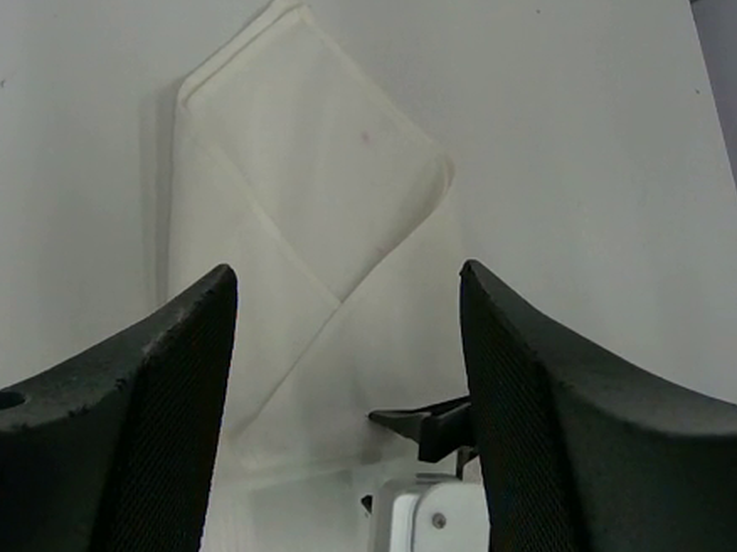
Operator: Is the white napkin near (308, 184) still farther away than 50 centimeters along the line the tool tip is pointing? (Y/N)
Robot: N
Operator: How much lateral travel brings the tool tip in line with the white napkin near (308, 184)?
Robot: left 2.7 centimeters
